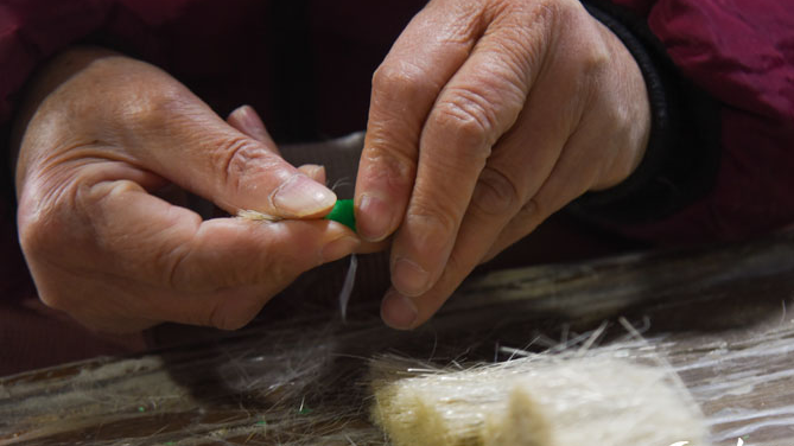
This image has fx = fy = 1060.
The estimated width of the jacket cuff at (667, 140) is 8.4 centimetres.
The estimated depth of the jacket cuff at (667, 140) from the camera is 42.3 centimetres.
